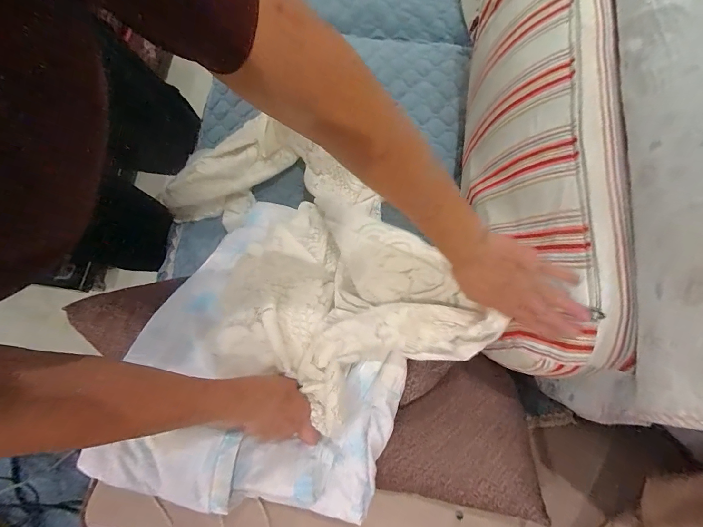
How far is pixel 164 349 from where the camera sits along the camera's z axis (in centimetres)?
46.1

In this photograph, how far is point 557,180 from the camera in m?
0.453

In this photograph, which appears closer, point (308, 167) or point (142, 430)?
point (142, 430)

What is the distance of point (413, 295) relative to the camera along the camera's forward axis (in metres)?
0.468

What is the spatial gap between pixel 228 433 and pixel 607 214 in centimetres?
55.3

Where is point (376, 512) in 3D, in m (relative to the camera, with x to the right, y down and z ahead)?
(0.037, 0.361, 0.501)

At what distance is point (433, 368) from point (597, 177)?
0.337m

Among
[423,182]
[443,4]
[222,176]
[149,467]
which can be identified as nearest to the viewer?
[423,182]

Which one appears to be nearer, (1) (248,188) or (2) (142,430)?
(2) (142,430)

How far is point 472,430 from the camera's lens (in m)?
0.482

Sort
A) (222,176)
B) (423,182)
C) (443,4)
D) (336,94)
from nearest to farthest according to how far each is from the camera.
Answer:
(336,94)
(423,182)
(222,176)
(443,4)

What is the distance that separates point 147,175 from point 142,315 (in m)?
0.438

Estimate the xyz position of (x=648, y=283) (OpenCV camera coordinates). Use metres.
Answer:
(0.306, 0.021, 0.356)

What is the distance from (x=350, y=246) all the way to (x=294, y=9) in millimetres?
343

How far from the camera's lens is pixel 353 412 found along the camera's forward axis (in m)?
0.466

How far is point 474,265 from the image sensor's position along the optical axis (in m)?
0.380

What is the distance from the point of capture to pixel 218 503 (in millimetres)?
411

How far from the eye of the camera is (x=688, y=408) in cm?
30.9

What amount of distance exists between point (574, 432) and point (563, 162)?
0.420 meters

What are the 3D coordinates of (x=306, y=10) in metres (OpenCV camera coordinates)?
(-0.029, -0.159, 0.217)

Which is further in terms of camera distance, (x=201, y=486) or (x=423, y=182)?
(x=201, y=486)

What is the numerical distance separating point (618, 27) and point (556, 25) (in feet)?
0.276

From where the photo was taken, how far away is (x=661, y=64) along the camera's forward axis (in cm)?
38.6
